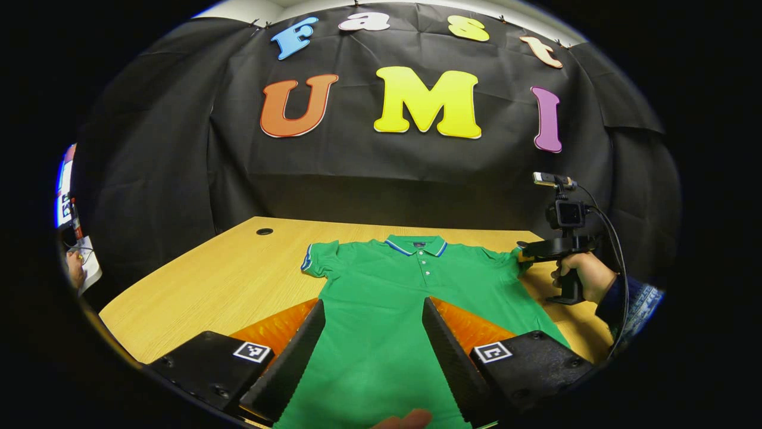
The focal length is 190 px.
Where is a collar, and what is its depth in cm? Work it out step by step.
Location: (400, 243)
Edges: (389, 245), (446, 246)
Span in the image = sqrt((446 - 389)^2 + (246 - 245)^2) = 57 px
Physical span ≈ 14.9 cm
Distance from the camera = focal length * physical span / span in the image = 190 * 14.9 / 57 = 49.7 cm
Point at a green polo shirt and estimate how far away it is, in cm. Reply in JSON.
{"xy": [371, 269], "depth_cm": 38.2}
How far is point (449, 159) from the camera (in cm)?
53.0
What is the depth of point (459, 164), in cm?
53.1
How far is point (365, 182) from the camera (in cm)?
58.4
